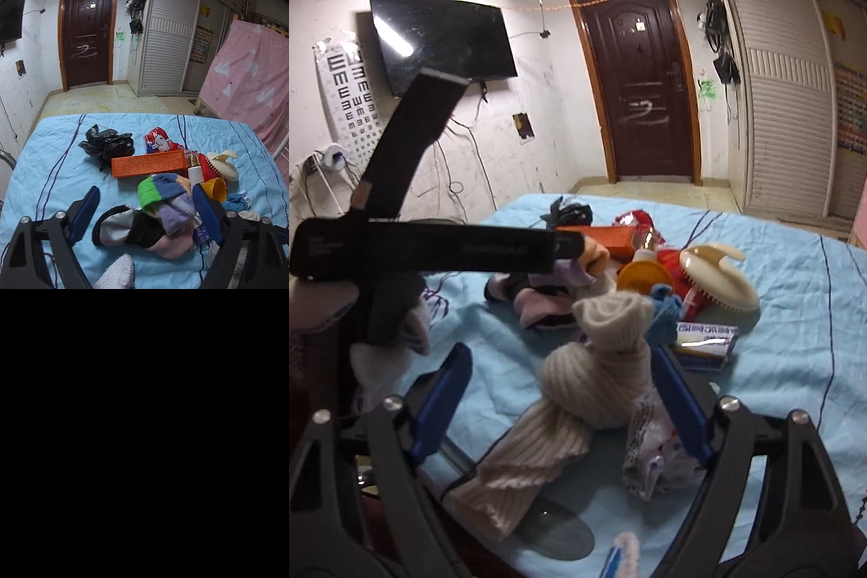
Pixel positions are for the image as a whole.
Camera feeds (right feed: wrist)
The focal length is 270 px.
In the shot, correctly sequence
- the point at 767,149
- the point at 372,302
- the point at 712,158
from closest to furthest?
1. the point at 372,302
2. the point at 767,149
3. the point at 712,158

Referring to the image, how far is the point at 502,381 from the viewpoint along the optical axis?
0.583 ft

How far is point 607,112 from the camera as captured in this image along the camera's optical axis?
2.096 m

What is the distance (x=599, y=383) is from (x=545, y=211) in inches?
12.56

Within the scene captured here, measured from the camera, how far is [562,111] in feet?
6.929

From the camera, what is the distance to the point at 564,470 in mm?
125

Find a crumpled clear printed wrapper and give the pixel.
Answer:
(653,448)

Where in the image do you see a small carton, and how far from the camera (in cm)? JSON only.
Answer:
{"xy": [706, 345], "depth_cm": 15.1}

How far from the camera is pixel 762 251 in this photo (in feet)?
0.784

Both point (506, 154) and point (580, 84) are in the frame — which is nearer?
point (506, 154)

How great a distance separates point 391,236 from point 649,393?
0.127 meters

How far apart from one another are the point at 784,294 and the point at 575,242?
18.9 cm

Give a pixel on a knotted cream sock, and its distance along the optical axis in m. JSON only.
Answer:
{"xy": [593, 378], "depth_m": 0.121}

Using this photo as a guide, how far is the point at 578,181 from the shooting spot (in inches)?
100.29

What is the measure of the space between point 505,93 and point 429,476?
73.06 inches

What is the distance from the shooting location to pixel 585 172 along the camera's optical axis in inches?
100.25

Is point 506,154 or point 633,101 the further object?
point 633,101

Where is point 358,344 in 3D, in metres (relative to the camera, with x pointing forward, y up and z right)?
(0.108, -0.030, -0.115)

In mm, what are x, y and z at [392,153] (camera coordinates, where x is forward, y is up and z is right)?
(90, 60, -81)

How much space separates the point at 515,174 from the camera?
1590 millimetres
